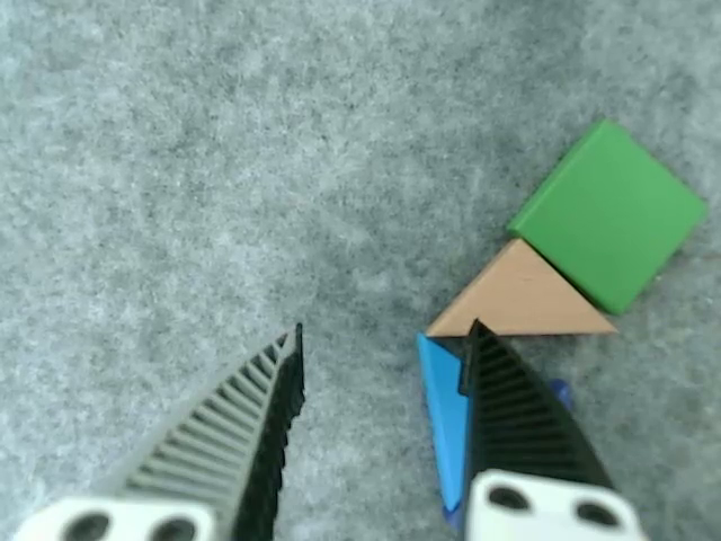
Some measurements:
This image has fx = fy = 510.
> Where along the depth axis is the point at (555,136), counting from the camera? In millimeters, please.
135 millimeters.
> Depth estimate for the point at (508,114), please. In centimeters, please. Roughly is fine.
13 centimeters.
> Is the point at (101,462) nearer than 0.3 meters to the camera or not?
Yes.
